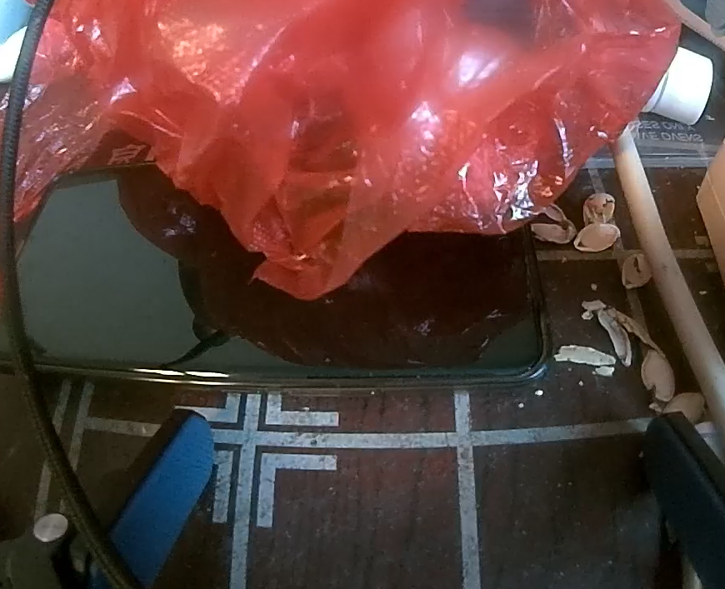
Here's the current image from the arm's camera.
how far away is the surface at (515, 280) from the camera in this shot
I need it in mm. Write numbers in words.
one hundred thirty-seven millimetres
Please give distance of the surface at (697, 506) from the surface at (605, 428). I need it in mm. Write numbers in words.
thirty-nine millimetres
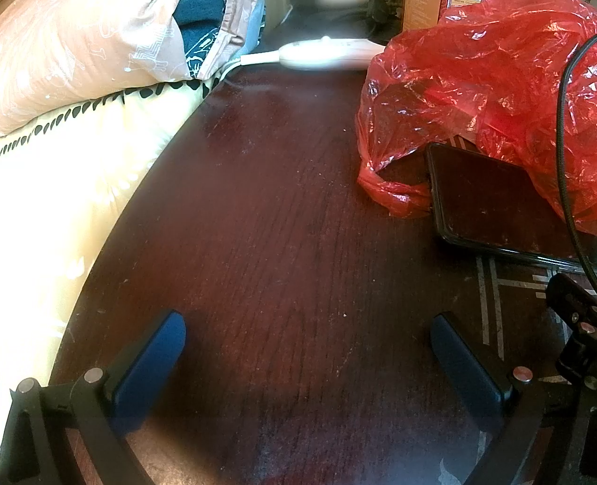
how far away is the surface at (296, 220) from the camera in this shot
I need it in mm. Write numbers in words.
one hundred twenty-one millimetres
Please give distance of the surface at (296, 220) from the surface at (331, 444). I need it in mm. Write numbers in words.
eighty-six millimetres
